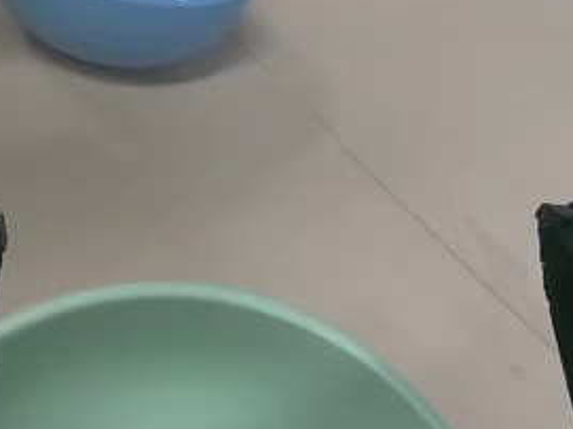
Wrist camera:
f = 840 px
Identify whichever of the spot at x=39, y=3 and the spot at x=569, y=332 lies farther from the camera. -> the spot at x=39, y=3
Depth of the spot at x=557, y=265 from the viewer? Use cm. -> 10.1 cm
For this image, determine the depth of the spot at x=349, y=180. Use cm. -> 36.6 cm
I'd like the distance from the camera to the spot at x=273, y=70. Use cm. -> 40.5 cm
